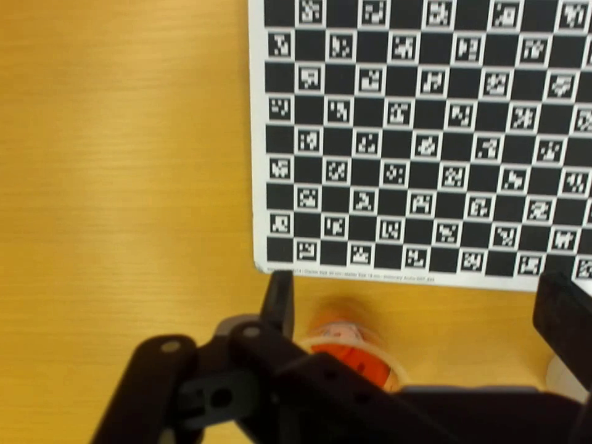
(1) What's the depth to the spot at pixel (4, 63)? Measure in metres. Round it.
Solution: About 0.35 metres
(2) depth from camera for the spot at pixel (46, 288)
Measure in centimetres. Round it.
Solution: About 39 centimetres
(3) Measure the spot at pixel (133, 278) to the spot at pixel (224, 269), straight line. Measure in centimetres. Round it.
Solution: About 8 centimetres
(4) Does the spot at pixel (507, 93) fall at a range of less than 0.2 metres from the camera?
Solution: No
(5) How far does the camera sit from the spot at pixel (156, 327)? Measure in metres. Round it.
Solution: About 0.38 metres
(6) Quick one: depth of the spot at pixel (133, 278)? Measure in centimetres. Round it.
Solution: About 37 centimetres
